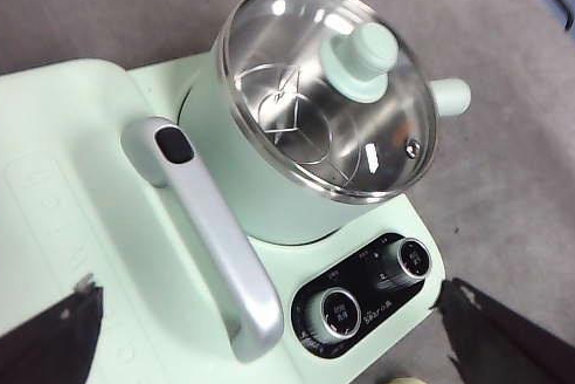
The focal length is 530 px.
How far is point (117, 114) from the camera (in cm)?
31.9
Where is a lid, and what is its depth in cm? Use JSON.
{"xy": [371, 123], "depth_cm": 35.9}
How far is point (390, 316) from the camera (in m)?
0.385
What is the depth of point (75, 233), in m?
0.278
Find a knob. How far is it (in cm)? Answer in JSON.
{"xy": [333, 313], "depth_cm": 34.1}
